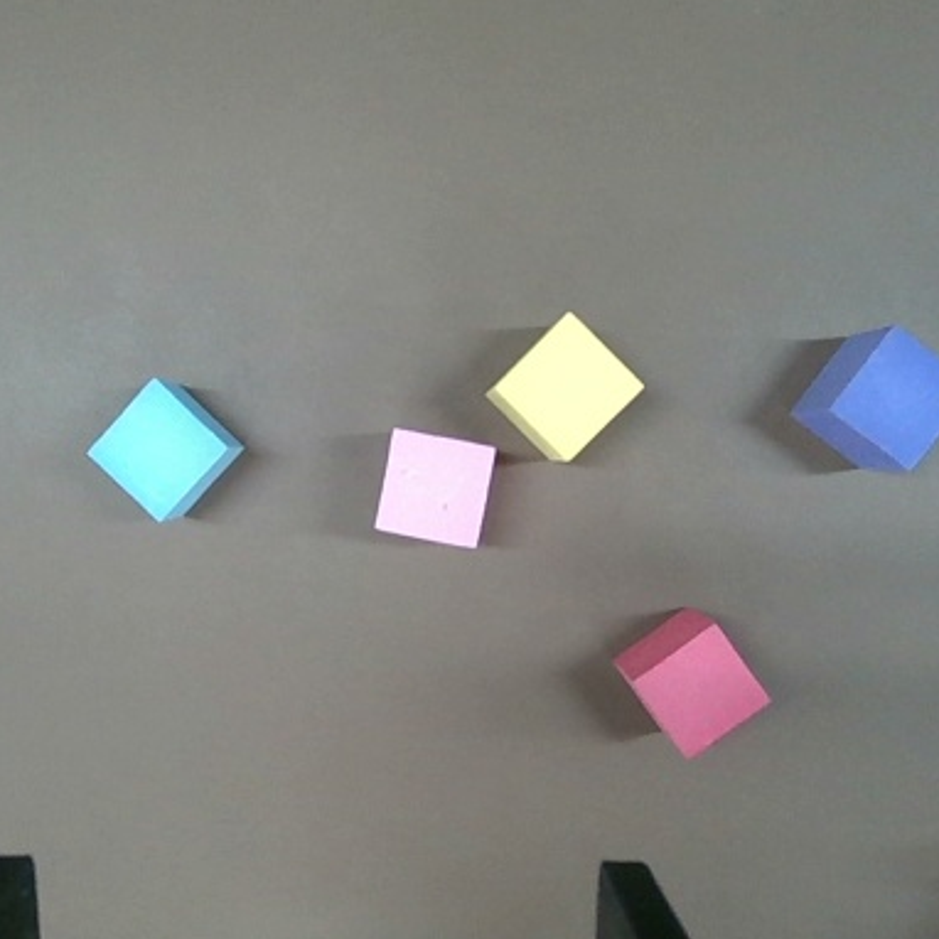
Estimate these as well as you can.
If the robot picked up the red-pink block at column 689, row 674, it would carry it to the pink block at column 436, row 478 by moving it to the left in the frame.
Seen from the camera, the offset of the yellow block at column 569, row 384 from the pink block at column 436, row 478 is 75 millimeters to the right, 52 millimeters up and 10 millimeters back.
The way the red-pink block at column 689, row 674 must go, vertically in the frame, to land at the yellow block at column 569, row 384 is up.
